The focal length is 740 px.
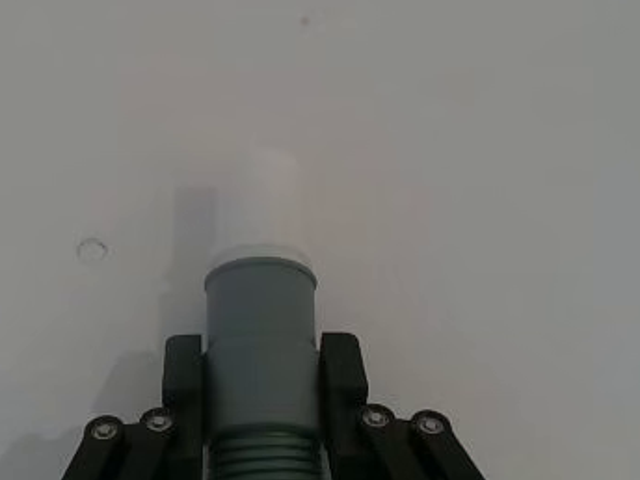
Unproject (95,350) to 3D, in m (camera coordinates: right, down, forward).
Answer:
(-0.054, 0.026, 0.170)

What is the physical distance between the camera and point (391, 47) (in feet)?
0.733

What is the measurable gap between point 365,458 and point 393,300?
0.170ft

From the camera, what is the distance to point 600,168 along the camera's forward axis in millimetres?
210

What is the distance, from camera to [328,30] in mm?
224

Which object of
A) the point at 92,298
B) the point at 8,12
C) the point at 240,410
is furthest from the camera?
the point at 8,12

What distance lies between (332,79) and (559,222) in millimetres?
74

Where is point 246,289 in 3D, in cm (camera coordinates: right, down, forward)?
(-1.6, 1.1, 16.0)

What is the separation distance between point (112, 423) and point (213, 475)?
0.023 m

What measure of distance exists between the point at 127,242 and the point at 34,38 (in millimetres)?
75

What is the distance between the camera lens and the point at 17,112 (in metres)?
0.198

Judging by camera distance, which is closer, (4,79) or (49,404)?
(49,404)

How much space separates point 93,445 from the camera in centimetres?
13.5

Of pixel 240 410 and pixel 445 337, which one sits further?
pixel 445 337

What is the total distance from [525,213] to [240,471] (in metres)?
0.106

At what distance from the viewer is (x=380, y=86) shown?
21.6 cm

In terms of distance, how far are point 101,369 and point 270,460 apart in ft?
0.167

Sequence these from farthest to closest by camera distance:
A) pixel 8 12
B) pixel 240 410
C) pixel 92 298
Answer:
pixel 8 12 > pixel 92 298 > pixel 240 410

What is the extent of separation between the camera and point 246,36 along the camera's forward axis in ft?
0.722

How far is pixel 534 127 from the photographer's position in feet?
0.705

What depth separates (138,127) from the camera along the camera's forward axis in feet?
0.658

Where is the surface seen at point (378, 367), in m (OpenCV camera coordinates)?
(0.014, 0.030, 0.176)

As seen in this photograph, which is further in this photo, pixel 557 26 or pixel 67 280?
pixel 557 26
